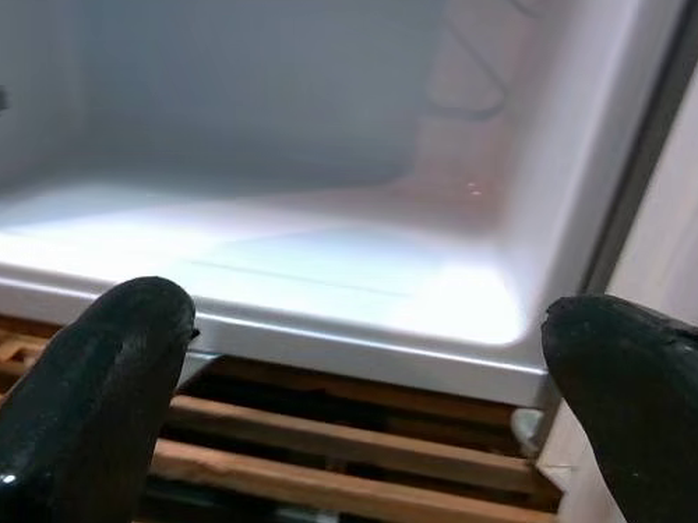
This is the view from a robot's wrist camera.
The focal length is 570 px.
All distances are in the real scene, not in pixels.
<question>Let me check the distance from the spot at pixel column 455, row 241 to the spot at pixel column 384, row 356. A rough figure will do.</question>
<answer>0.11 meters</answer>
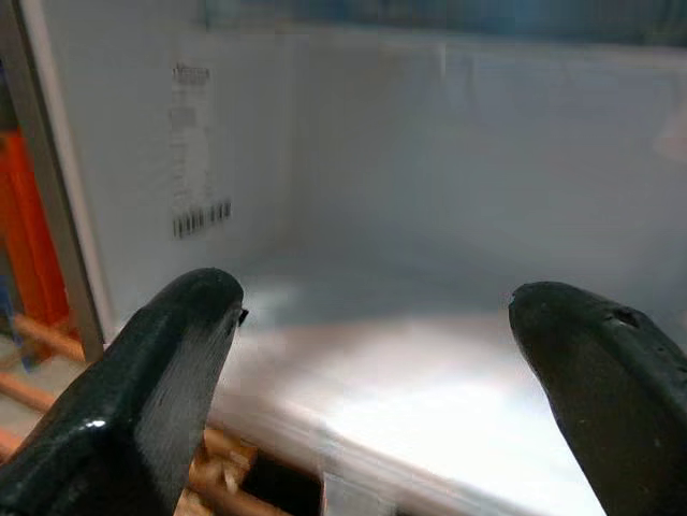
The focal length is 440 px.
<question>Let me check the distance from the spot at pixel column 337, row 403 to the spot at pixel column 94, row 372. A rough figure will do.</question>
<answer>0.20 meters</answer>
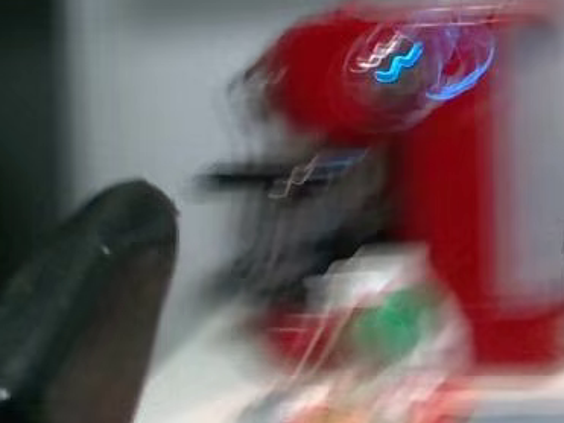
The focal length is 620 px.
<question>Let me check the distance from the spot at pixel column 519, row 254 to the spot at pixel column 511, row 50. A rough figure will do.</question>
<answer>0.16 meters</answer>
